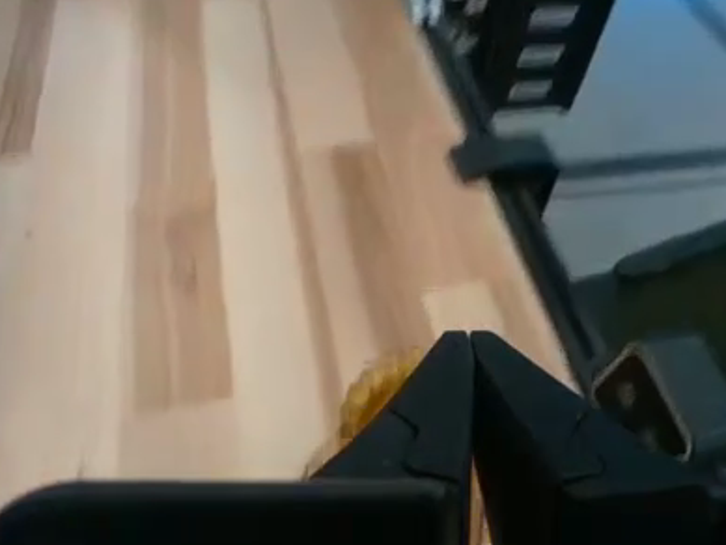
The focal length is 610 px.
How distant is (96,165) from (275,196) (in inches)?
3.85

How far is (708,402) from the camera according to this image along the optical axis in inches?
7.61

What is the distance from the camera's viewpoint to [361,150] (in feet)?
1.139

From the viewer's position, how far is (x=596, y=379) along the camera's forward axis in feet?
0.800

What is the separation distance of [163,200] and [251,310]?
0.278 feet

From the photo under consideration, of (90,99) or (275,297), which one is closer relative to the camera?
(275,297)

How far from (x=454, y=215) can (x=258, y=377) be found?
0.434 ft

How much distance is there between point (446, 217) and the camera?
318 millimetres

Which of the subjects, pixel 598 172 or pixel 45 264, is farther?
pixel 598 172

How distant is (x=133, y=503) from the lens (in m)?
0.036

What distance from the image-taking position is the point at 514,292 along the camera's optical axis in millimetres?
290

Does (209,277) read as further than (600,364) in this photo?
Yes

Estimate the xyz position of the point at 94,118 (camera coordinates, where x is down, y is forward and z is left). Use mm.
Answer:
(-88, 356, 152)

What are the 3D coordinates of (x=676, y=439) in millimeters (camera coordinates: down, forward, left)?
(56, 195, -105)

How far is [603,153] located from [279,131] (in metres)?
1.497

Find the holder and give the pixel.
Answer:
(372,405)

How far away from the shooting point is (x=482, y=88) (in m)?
0.629

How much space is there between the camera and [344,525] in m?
0.036
